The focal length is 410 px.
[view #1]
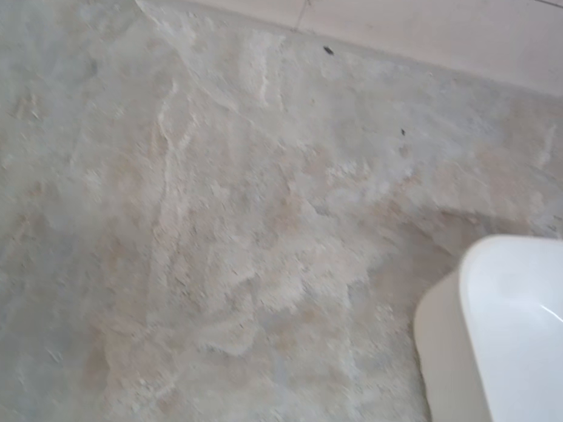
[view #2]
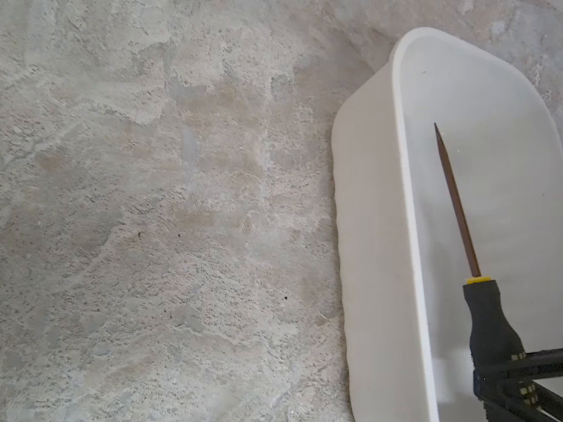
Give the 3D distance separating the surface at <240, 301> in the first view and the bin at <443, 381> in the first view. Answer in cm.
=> about 13.4 cm
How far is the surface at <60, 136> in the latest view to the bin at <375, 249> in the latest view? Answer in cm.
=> about 17.5 cm
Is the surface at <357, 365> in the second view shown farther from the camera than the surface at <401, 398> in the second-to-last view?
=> no
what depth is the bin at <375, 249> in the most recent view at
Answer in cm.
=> about 23.6 cm
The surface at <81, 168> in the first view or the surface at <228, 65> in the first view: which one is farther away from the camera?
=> the surface at <228, 65> in the first view
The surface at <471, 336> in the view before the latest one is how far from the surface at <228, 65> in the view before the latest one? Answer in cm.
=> about 27.6 cm
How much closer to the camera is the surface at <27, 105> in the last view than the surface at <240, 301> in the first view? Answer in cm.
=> 9.0 cm
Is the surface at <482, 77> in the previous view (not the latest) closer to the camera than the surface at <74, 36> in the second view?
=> no
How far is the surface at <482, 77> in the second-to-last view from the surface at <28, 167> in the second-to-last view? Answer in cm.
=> about 46.0 cm
